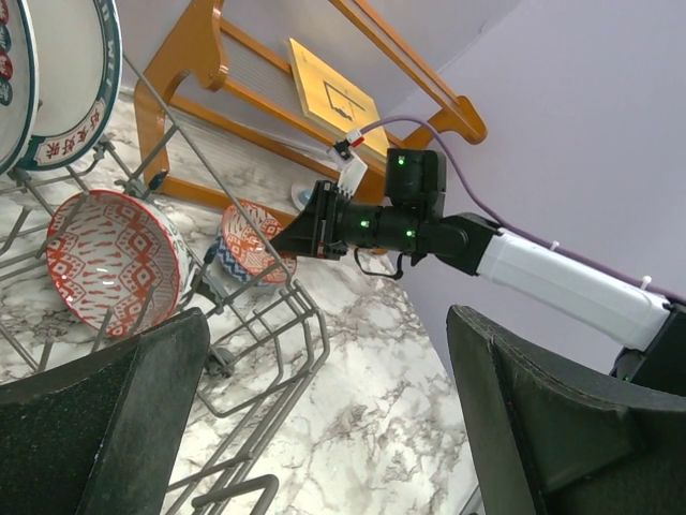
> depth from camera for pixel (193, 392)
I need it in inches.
5.3 in
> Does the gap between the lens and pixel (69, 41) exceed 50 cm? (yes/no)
No
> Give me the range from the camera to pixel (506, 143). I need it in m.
0.816 m
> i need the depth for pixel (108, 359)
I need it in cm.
9.4 cm
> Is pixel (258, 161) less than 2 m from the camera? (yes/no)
Yes
